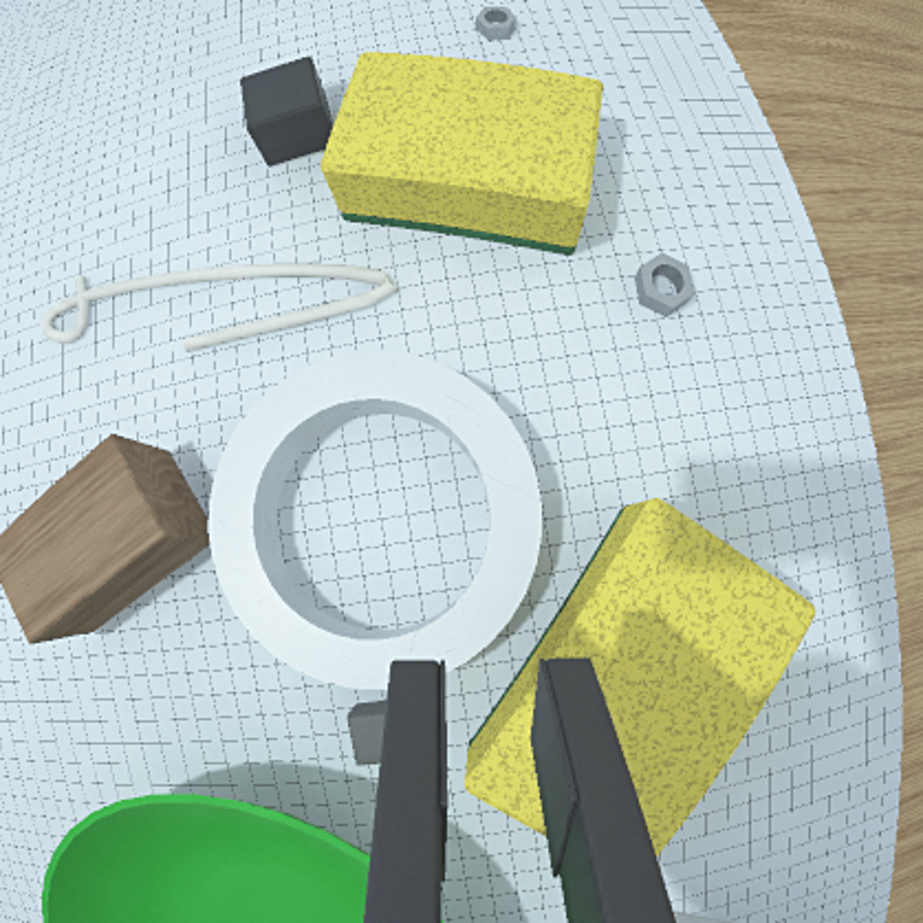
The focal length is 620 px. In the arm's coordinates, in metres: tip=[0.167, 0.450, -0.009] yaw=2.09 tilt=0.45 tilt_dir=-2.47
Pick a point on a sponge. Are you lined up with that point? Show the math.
Sponge: pixel (657, 664)
Spot straight below the gripper: (486, 637)
Offset right in the picture: about 0.049 m
Offset up in the picture: about -0.006 m
Picture right, in the arm's axes = (cos(yaw), sin(yaw)) = (cos(2.09), sin(2.09)) = (-0.496, 0.868)
Picture up, in the arm's axes = (-sin(yaw), cos(yaw)) = (-0.868, -0.496)
Move = offset right * picture right + offset up * picture up = 0.049 * (-0.496, 0.868) + (-0.006) * (-0.868, -0.496) = (-0.019, 0.046) m
Target = tip + move = (0.167, 0.450) + (-0.019, 0.046) = (0.148, 0.496) m
Length of the move = sqrt((-0.019)^2 + 0.046^2) = 0.050 m
Lined up (within 0.02 m)? 0.050 >= 0.02, so no
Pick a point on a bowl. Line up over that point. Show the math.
Bowl: pixel (216, 917)
Spot straight below the gripper: (486, 637)
Offset right in the picture: about -0.106 m
Offset up in the picture: about -0.129 m
Picture right, in the arm's axes = (cos(yaw), sin(yaw)) = (cos(2.09), sin(2.09)) = (-0.496, 0.868)
Picture up, in the arm's axes = (-sin(yaw), cos(yaw)) = (-0.868, -0.496)
Move = offset right * picture right + offset up * picture up = -0.106 * (-0.496, 0.868) + (-0.129) * (-0.868, -0.496) = (0.165, -0.028) m
Target = tip + move = (0.167, 0.450) + (0.165, -0.028) = (0.332, 0.422) m
Length of the move = sqrt(0.165^2 + (-0.028)^2) = 0.167 m
Already lined up (within 0.02 m)? 0.167 >= 0.02, so no
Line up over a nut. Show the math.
Nut: pixel (668, 272)
Spot straight below the gripper: (486, 637)
Offset right in the picture: about 0.070 m
Offset up in the picture: about 0.127 m
Picture right, in the arm's axes = (cos(yaw), sin(yaw)) = (cos(2.09), sin(2.09)) = (-0.496, 0.868)
Picture up, in the arm's axes = (-sin(yaw), cos(yaw)) = (-0.868, -0.496)
Move = offset right * picture right + offset up * picture up = 0.070 * (-0.496, 0.868) + 0.127 * (-0.868, -0.496) = (-0.145, -0.002) m
Target = tip + move = (0.167, 0.450) + (-0.145, -0.002) = (0.022, 0.448) m
Length of the move = sqrt((-0.145)^2 + (-0.002)^2) = 0.145 m
Already lined up (within 0.02 m)? 0.145 >= 0.02, so no
